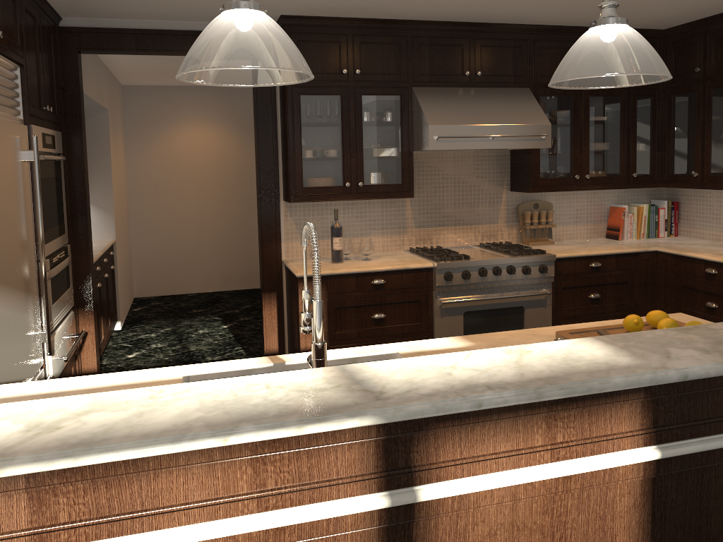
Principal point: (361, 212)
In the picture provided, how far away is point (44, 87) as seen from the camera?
355 cm

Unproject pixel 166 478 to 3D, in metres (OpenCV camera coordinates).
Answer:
(-0.38, 0.52, 1.21)

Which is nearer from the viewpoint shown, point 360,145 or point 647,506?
point 647,506

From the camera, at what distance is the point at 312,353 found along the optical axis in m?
1.72

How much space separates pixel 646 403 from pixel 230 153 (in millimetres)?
6894

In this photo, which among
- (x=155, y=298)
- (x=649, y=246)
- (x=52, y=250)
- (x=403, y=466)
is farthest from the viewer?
(x=155, y=298)

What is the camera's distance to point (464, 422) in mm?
1361

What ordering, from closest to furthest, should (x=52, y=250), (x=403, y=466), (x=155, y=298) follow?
(x=403, y=466), (x=52, y=250), (x=155, y=298)

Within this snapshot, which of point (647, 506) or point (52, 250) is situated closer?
point (647, 506)

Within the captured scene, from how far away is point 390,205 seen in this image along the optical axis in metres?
4.76

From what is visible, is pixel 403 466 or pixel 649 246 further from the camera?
pixel 649 246

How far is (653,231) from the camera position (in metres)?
5.21

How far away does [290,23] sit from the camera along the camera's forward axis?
4.17 m

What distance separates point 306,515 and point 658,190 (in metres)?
5.00

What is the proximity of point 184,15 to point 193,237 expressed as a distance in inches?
164

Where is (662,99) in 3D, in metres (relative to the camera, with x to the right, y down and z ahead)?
(2.41, -0.91, 5.00)

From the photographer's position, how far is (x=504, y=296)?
14.2 ft

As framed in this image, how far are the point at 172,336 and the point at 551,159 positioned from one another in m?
3.77

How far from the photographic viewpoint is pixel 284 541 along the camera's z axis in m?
1.27

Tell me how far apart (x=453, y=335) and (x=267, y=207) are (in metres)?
1.60

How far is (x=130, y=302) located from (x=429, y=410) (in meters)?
6.64

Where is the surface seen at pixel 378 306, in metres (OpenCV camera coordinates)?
(0.12, 0.63, 4.17)

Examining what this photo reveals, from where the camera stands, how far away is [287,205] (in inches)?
179
